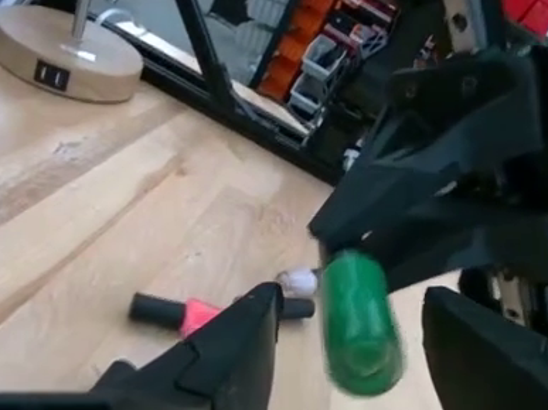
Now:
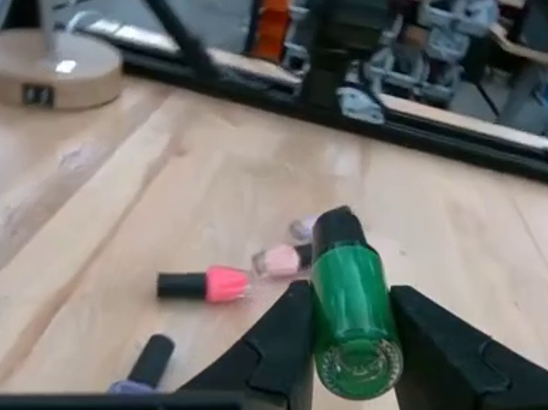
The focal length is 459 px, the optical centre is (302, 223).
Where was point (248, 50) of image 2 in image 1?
[254, 87]
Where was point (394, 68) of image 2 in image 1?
hidden
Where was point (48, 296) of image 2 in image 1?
[11, 289]
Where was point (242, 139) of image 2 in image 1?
[243, 174]
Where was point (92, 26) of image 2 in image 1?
[118, 24]
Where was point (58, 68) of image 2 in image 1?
[79, 56]
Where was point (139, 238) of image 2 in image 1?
[121, 249]
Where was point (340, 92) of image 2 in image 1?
[347, 154]
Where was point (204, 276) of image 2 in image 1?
[182, 306]
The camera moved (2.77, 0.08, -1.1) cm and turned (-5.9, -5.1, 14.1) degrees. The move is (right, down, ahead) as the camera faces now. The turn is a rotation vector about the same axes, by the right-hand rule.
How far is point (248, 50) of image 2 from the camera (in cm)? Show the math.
In image 1: (254, 87)
Lens distortion: small
Without the rotation = (254, 87) rotated by (5.9, 5.1, -14.1) degrees = (255, 47)
Parallax in x = 255 − 248 = 7 px, too small to triangulate
Depth by eye ≈ 248.8 cm
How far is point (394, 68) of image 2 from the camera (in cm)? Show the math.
In image 1: hidden, so can't triangulate
Depth by eye ≈ 216.5 cm
